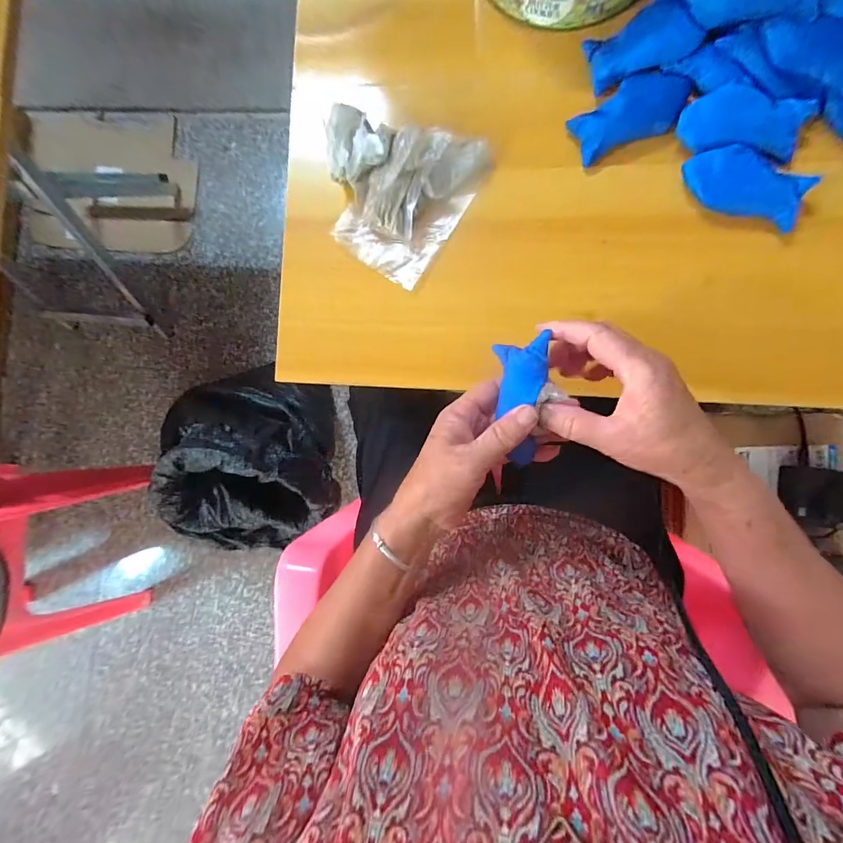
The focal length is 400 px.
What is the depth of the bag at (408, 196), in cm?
37.3
